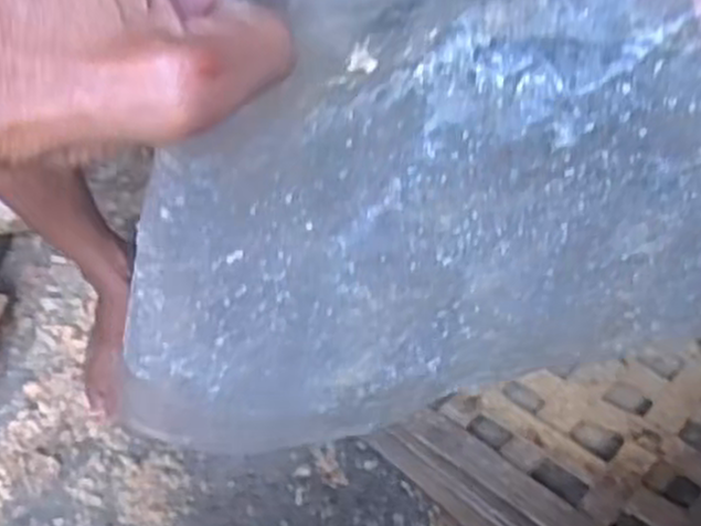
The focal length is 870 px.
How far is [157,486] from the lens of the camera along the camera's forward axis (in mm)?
902

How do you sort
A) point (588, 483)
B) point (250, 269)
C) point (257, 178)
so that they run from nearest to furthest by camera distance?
point (257, 178)
point (250, 269)
point (588, 483)

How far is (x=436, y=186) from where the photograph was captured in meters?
0.367

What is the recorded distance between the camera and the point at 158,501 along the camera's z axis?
0.888 m

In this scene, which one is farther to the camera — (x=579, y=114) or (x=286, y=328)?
(x=286, y=328)

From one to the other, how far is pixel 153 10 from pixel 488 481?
0.573 meters

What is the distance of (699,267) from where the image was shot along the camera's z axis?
0.472 meters

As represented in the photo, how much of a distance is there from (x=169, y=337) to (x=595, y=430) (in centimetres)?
46.1

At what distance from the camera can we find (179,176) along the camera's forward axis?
30.4cm

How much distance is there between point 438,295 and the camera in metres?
0.412

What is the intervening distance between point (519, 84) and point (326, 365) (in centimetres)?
16.9

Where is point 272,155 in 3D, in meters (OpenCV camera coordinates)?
(-0.028, -0.039, 0.323)

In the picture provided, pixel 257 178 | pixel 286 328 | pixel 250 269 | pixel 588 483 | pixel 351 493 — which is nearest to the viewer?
pixel 257 178

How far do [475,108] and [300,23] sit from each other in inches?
3.68

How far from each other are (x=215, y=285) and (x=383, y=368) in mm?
124

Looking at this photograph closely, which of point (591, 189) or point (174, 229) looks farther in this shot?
point (591, 189)

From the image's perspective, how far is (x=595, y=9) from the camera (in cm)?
34.5

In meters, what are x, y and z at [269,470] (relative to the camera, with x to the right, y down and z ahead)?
(-0.082, 0.212, 0.891)

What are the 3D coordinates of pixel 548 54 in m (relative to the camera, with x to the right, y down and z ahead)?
(0.078, -0.082, 0.341)

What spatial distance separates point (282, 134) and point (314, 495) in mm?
607

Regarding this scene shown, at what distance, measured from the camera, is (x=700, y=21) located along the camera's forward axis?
341mm

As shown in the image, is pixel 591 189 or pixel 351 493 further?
pixel 351 493

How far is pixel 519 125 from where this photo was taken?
13.78 inches
